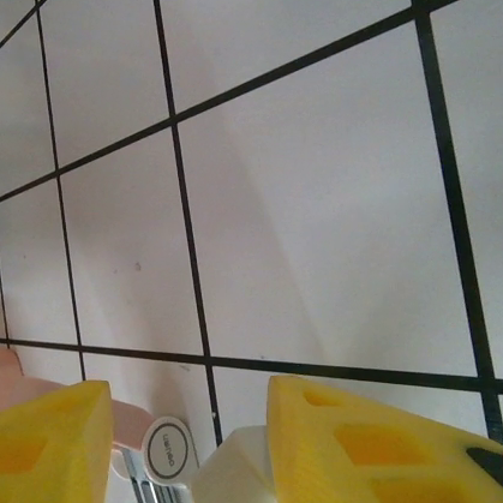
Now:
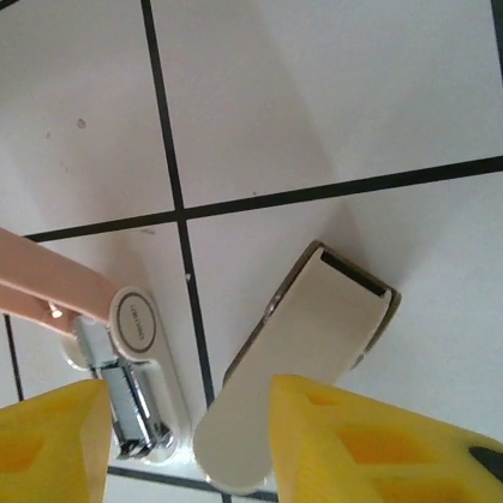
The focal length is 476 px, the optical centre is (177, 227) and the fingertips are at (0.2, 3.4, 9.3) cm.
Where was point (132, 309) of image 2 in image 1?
[164, 438]
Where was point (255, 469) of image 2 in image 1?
out of view
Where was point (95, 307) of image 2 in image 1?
[131, 440]
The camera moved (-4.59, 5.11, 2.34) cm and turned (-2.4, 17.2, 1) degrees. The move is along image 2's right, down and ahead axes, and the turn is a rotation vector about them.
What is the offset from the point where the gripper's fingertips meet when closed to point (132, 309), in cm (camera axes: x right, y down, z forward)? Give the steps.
Match in image 1: (164, 438)
Lens distortion: small
Corrected for the turn = (164, 438) rotated by (2.4, -17.2, -1) degrees = (21, 427)
Parallax in y = 427 - 309 = 118 px
Pixels from centre = 427 - 227 = 200 px
Depth = (focal length * move down - pixels from centre * move ahead) / parallax = (476 * 5.11 - 200 * 2.34) / 118 = (2432.36 - 468) / 118 = 1964.36 / 118 = 16.6 cm
Right of the camera = (x - centre x) * depth / focal length = (132 - 177) * 16.6 / 476 = -1.6 cm
Down from the camera = (y - centre y) * depth / focal length = (309 - 227) * 16.6 / 476 = 2.9 cm
Offset = (right, down, depth) - fingertips = (-1.6, 2.9, 16.6) - (0.2, 3.4, 9.3) = (-1.8, -0.5, 7.3) cm
Between the fingers? no
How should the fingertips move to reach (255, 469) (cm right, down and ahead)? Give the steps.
Match in image 1: out of view, so can't triangulate
Depth by eye: about 11.8 cm
Right of the camera = (x - centre x) * depth / focal length = (255 - 177) * 11.8 / 476 = 1.9 cm
Down from the camera = (y - centre y) * depth / focal length = (469 - 227) * 11.8 / 476 = 6.0 cm
Offset = (right, down, depth) - fingertips = (1.9, 6.0, 11.8) - (0.2, 3.4, 9.3) = (1.7, 2.6, 2.5) cm
Between the fingers? no
